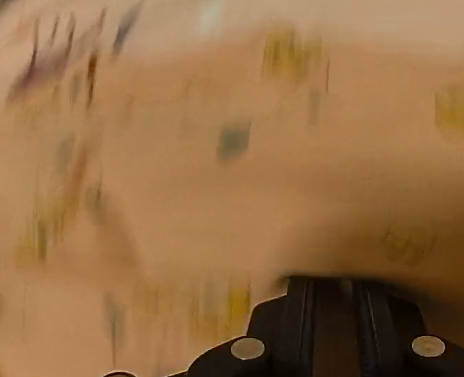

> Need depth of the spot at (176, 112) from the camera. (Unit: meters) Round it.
0.17
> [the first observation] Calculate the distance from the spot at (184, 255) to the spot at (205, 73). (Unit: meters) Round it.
0.08
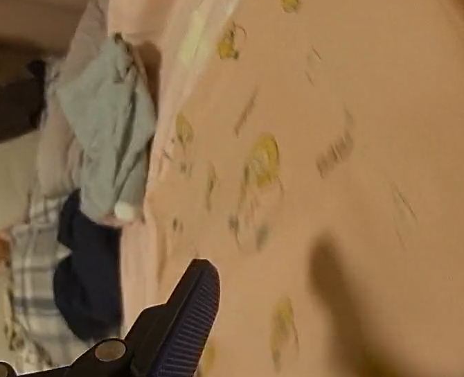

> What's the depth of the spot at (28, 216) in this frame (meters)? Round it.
1.11
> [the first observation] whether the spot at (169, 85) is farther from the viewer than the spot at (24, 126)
No.
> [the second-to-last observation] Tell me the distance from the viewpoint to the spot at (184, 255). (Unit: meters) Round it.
0.14
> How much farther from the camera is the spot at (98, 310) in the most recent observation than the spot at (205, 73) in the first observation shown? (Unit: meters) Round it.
0.58
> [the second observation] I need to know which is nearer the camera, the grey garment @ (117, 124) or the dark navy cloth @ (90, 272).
grey garment
